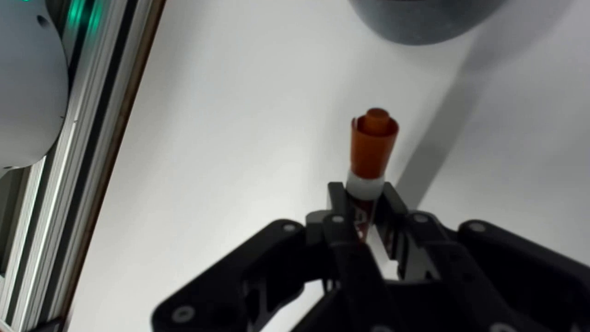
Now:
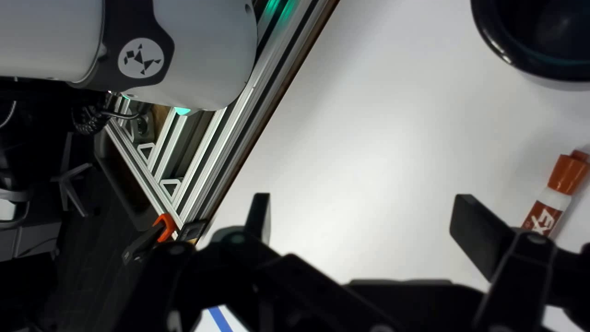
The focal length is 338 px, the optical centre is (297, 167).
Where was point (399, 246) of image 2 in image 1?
hidden
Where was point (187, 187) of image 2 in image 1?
[14, 284]
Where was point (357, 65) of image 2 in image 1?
[205, 69]
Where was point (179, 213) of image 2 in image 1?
[10, 322]
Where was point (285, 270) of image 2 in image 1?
on the gripper
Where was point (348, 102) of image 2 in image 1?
[206, 115]
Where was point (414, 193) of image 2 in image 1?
[309, 205]
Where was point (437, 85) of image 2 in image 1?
[300, 72]
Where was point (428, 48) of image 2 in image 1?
[279, 32]
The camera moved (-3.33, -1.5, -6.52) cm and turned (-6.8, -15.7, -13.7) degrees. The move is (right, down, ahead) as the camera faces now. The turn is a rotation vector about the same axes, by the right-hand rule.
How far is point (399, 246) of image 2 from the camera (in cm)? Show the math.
In image 1: hidden, so can't triangulate
Estimated depth: about 31.2 cm
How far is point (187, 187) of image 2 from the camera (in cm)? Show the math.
In image 1: (14, 284)
Lens distortion: small
Corrected for the turn = (14, 284) rotated by (6.8, 15.7, 13.7) degrees = (137, 179)
Parallax in x = 137 - 187 = -50 px
Pixels from centre = 137 - 297 = -160 px
Depth = (focal length * move right - pixels from centre * move ahead) / parallax = (338 * (-3.33) - (-160) * (-6.52)) / (-50) = (-1125.54 - 1043.2) / (-50) = -2168.74 / (-50) = 43.4 cm
